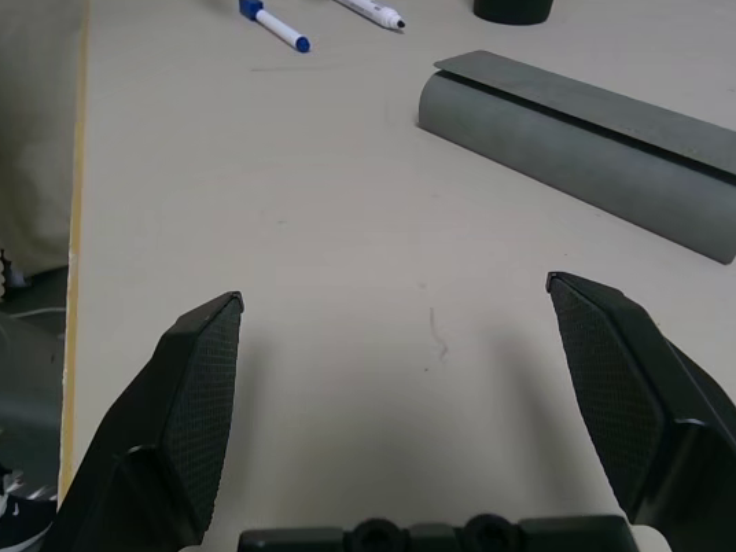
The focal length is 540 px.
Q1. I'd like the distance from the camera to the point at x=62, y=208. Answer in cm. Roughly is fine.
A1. About 110 cm.

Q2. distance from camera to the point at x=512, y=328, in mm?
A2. About 180 mm.

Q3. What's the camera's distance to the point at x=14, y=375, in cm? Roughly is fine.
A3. About 32 cm.

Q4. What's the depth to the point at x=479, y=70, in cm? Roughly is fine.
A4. About 26 cm.

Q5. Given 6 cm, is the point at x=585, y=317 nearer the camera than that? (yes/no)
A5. No.

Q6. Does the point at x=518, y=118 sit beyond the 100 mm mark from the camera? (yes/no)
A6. Yes.

